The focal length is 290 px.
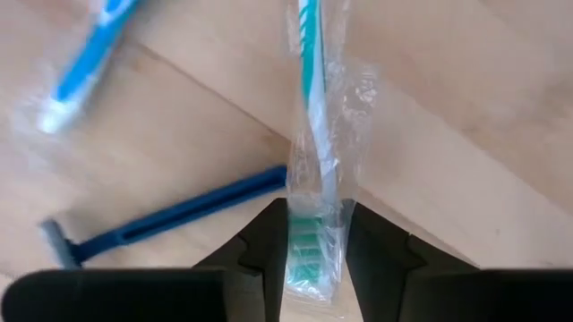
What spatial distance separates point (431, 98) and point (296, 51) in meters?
0.063

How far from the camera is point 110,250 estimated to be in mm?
144

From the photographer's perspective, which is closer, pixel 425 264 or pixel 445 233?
pixel 425 264

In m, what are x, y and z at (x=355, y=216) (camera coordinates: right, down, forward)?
(0.020, 0.016, 0.088)

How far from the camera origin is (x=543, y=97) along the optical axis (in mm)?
128

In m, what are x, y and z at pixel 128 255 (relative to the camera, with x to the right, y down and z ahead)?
(-0.081, 0.046, 0.145)

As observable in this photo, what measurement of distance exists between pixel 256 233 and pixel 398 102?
8.9 centimetres

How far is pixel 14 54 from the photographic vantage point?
0.398 feet

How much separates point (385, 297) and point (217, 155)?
9.2 cm

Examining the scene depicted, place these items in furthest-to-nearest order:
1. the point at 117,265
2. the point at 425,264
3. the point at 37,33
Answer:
the point at 117,265
the point at 37,33
the point at 425,264

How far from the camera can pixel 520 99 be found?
5.04 inches

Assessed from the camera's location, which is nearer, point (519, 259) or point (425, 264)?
point (425, 264)

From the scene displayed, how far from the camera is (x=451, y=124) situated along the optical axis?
0.130 metres

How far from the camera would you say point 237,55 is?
12.2 cm

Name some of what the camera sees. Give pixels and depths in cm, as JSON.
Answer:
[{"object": "teal toothbrush", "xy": [312, 106], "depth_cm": 10.0}, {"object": "blue razor", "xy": [170, 219], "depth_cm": 13.5}, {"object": "blue toothbrush", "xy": [85, 62], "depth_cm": 11.6}]

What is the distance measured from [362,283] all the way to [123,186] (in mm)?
115

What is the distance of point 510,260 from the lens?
147 mm

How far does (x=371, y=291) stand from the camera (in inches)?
3.05
